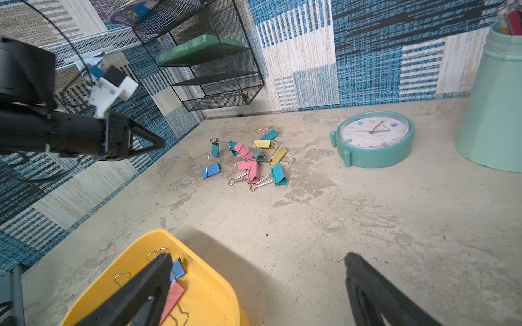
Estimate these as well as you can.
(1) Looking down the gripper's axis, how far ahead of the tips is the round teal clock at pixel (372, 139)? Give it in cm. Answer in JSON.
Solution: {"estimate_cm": 25.6}
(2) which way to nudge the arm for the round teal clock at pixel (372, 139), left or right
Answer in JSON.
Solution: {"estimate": "right"}
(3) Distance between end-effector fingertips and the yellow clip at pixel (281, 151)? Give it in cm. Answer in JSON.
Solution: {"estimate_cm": 36.9}
